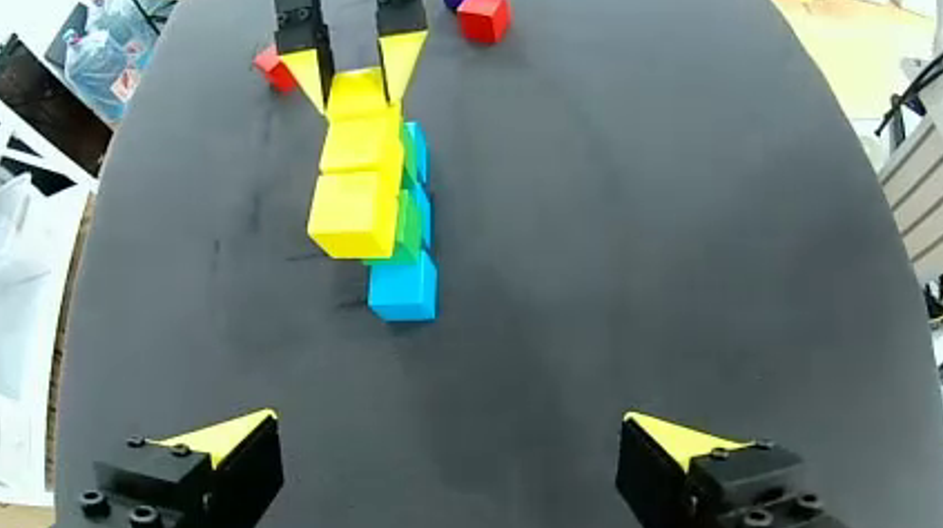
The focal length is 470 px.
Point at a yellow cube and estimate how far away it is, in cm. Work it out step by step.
Position in the image: (353, 203)
Edges: (310, 211), (395, 211)
Size in the image = 395 - 310 = 85 px
Physical size ≈ 3.8 cm
Distance = focal length · physical size / size in the image = 470 · 3.8 / 85 = 21.0 cm
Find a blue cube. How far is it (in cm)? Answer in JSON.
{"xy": [404, 288], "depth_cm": 24.1}
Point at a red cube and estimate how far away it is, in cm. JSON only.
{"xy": [482, 14], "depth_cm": 32.2}
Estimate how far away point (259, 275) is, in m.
0.299
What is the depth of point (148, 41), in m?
1.627
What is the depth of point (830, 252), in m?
0.225
